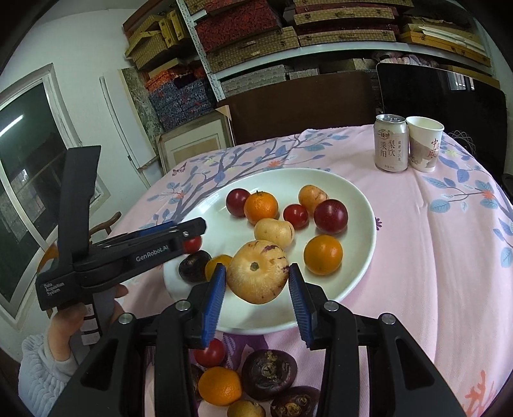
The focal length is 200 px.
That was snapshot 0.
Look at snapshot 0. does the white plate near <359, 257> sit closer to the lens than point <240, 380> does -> no
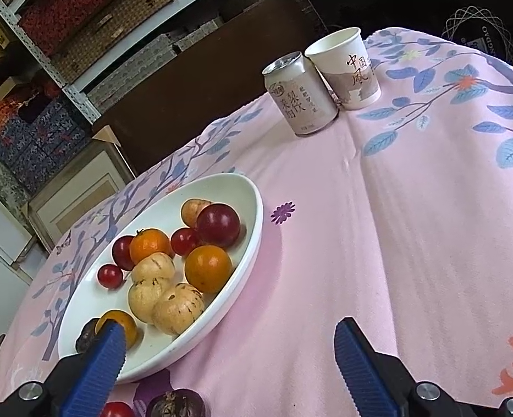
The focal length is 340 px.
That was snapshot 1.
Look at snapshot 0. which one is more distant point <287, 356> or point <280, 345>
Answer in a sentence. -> Ranking point <287, 356> and point <280, 345> by depth, the farther comes out as point <280, 345>.
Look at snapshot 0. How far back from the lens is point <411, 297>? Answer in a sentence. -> From where the picture was taken, point <411, 297> is about 132 mm away.
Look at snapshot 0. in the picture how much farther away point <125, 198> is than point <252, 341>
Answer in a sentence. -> The distance from the camera to point <125, 198> minus the distance to point <252, 341> comes out to 1011 mm.
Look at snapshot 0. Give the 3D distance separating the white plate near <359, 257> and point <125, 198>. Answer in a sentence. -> In the real scene, the white plate near <359, 257> and point <125, 198> are separated by 1450 mm, point to point.
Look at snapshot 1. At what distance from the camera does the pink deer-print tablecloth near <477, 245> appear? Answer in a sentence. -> Looking through the camera, the pink deer-print tablecloth near <477, 245> is about 165 mm away.
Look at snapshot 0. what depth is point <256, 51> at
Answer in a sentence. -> From the lens, point <256, 51> is about 776 mm away.
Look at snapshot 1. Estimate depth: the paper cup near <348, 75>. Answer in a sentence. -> Measured from the camera, the paper cup near <348, 75> is 350 mm away.
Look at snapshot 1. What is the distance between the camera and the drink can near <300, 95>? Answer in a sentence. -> The depth of the drink can near <300, 95> is 371 mm.
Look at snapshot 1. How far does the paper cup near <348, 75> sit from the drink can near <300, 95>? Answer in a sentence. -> The distance of the drink can near <300, 95> from the paper cup near <348, 75> is about 61 mm.
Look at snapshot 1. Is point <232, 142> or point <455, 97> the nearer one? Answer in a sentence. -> Point <232, 142> and point <455, 97> differ in depth, and the closer of them is point <455, 97>.
